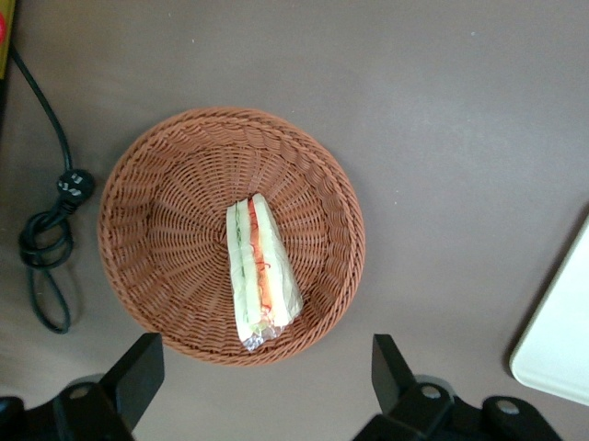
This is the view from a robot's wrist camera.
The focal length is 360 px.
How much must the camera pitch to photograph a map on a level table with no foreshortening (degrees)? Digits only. 13
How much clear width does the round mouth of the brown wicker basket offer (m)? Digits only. 0.27
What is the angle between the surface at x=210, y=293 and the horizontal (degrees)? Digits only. 4
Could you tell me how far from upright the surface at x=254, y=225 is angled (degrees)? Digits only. 45
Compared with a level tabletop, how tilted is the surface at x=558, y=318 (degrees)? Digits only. 1
